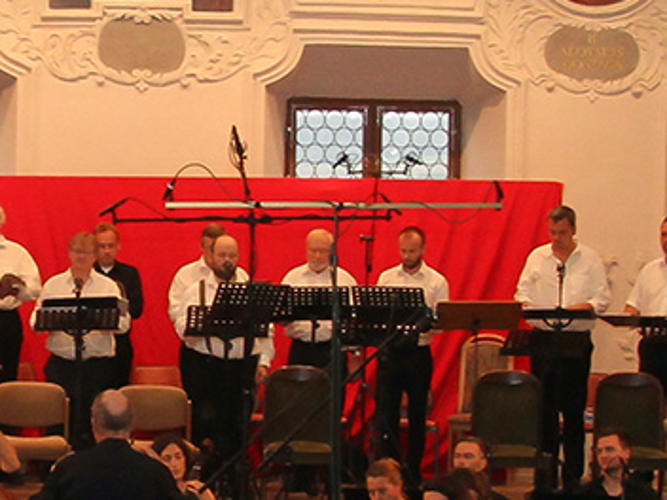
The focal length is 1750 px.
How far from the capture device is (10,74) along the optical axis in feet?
41.4

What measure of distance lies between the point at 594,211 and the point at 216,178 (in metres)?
2.86

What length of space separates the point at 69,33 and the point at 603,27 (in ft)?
12.9

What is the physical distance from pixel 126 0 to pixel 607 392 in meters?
4.60

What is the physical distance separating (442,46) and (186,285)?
3.19m

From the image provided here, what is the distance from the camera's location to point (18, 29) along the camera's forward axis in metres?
12.6

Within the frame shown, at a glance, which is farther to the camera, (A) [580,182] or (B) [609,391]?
(A) [580,182]

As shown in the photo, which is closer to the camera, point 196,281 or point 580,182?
point 196,281

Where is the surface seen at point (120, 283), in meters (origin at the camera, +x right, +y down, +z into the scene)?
(-1.35, 0.21, 11.03)

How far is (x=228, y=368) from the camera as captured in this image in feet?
34.3

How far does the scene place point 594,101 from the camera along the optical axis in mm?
13085

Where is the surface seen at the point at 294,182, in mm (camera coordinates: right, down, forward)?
(-273, -472, 12335)

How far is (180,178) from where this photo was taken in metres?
12.3

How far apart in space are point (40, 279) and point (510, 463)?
11.8 feet

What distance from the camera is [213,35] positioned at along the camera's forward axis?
1278 cm

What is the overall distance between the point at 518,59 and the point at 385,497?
5605 mm

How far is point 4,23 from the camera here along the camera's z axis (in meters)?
12.6

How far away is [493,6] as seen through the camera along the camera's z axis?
1306 centimetres

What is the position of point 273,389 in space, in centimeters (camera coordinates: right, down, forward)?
(-35, 83, 1041)

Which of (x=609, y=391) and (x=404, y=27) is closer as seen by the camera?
(x=609, y=391)

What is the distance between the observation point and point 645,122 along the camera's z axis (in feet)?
43.1
